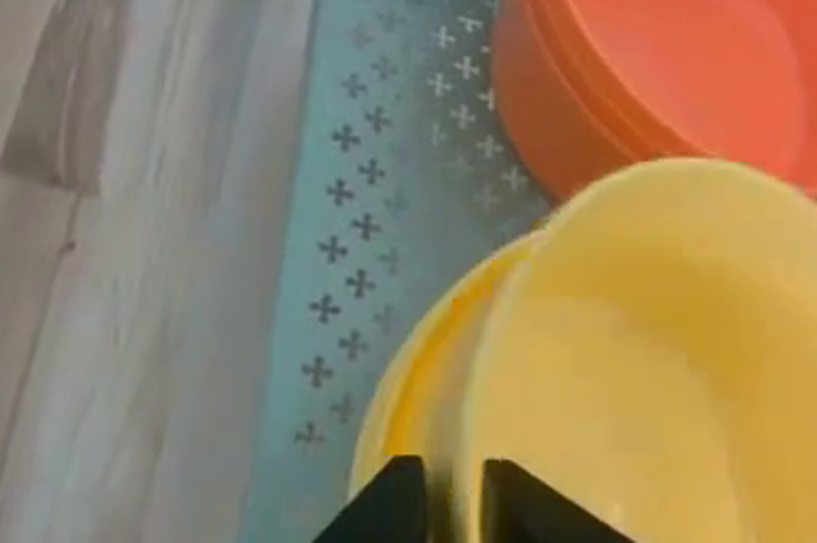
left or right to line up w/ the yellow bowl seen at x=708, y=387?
Going by the photo, right.
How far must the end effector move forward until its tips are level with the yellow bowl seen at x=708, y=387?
About 5.3 centimeters, forward only.
